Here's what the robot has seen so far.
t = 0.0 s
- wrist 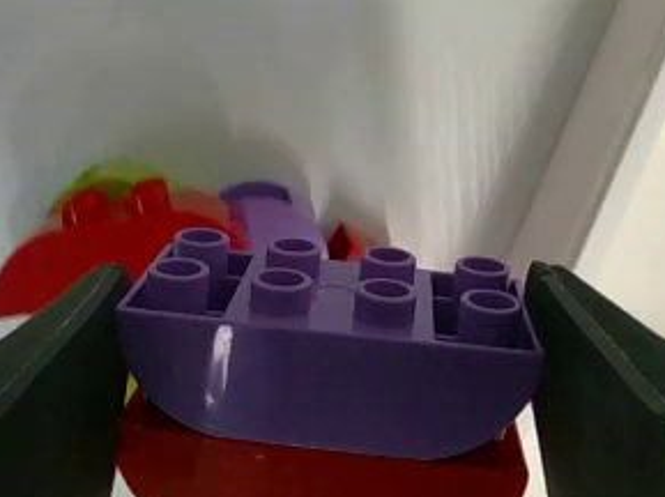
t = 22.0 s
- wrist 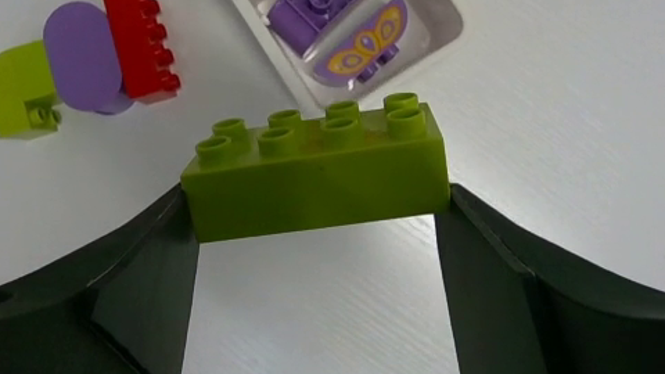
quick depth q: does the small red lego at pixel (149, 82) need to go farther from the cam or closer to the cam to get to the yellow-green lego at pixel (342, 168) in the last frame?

Closer

